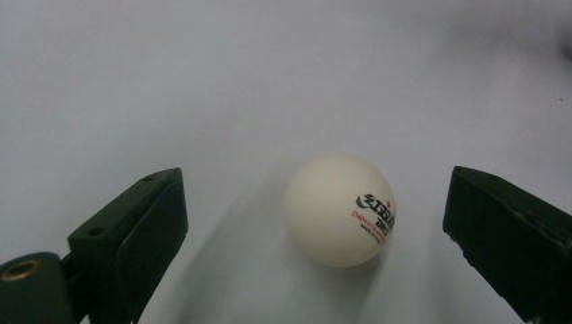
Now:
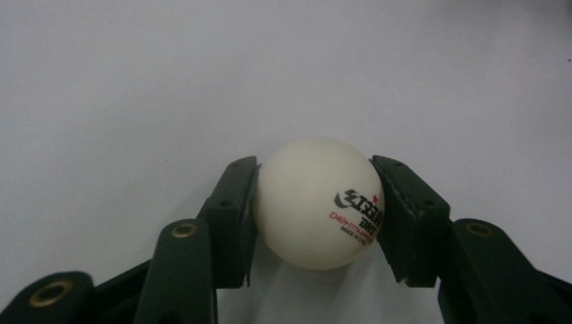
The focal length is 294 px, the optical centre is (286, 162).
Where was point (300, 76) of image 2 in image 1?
[318, 106]
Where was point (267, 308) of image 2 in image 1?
[288, 307]
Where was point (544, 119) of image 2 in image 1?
[540, 151]
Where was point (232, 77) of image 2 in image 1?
[259, 106]
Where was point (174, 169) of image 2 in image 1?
[208, 182]
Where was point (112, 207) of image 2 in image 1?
hidden
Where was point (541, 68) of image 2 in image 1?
[536, 106]
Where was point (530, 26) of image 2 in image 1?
[525, 69]
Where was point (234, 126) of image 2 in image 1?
[260, 147]
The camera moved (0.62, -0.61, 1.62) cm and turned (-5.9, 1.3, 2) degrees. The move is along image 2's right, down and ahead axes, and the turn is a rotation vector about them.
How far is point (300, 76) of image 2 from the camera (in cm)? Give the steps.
Same point in image 1: (318, 106)
Lens distortion: small
With the camera's turn undone = (318, 106) rotated by (5.9, -1.3, -2) degrees = (309, 73)
Shift in x = 309 - 300 = 9 px, too small to triangulate
Estimated depth ≈ 15.0 cm
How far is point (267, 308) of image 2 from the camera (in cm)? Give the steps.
Same point in image 1: (288, 307)
Lens distortion: small
With the camera's turn undone = (288, 307) rotated by (5.9, -1.3, -2) degrees = (286, 271)
Shift in y = 271 - 308 = -37 px
Pixels from centre = 271 - 162 = 109 px
Depth = (focal length × move down - pixels from centre × move ahead) / shift = (294 × (-0.61) - 109 × 1.62) / (-37) = (-179.34 - 176.58) / (-37) = -355.92 / (-37) = 9.6 cm
